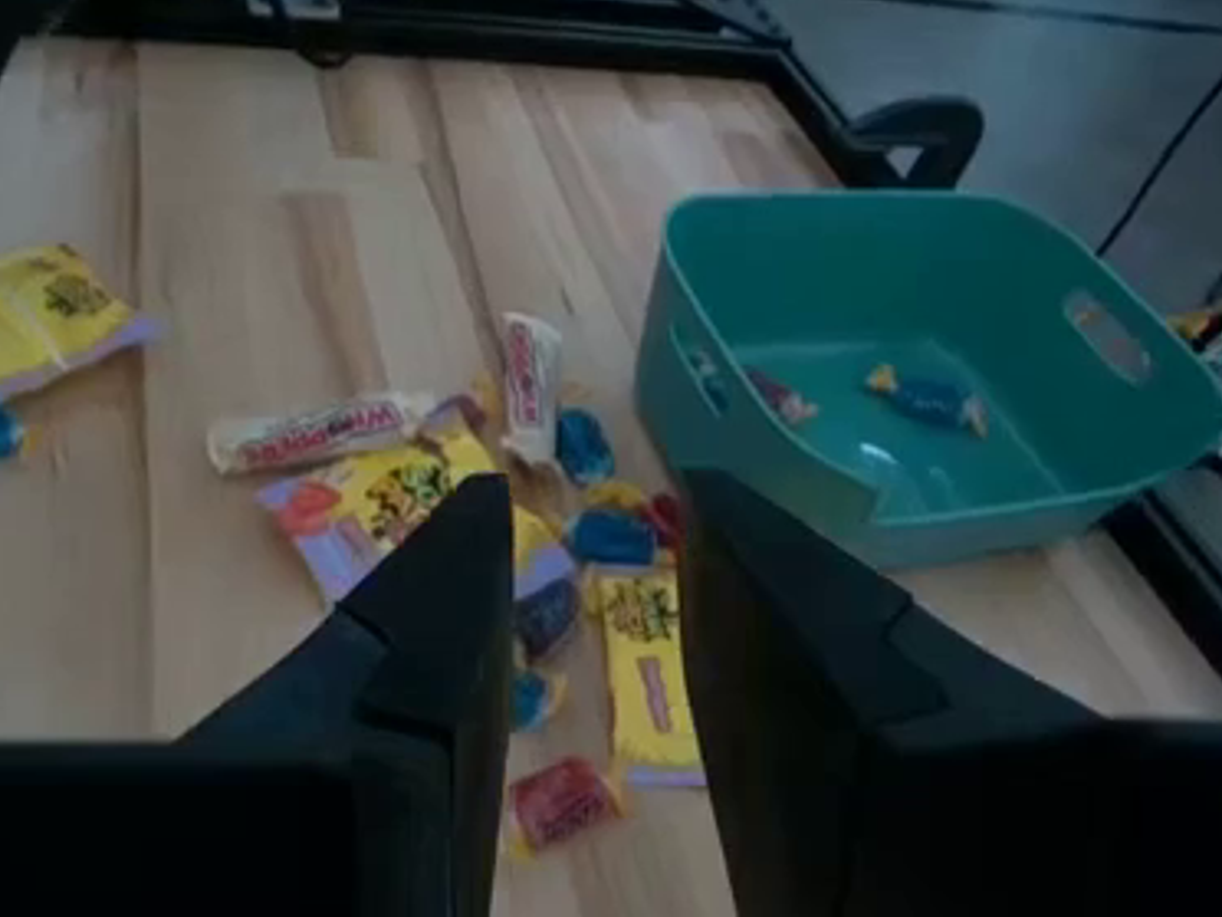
Judging by the image, how wide do you think the teal bin is? 21.9 centimeters
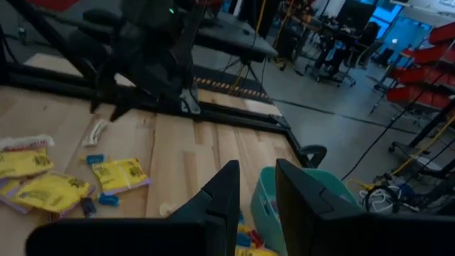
Judging by the image, how wide do you think the yellow packet seen at (121, 174) is? 6.8 centimeters
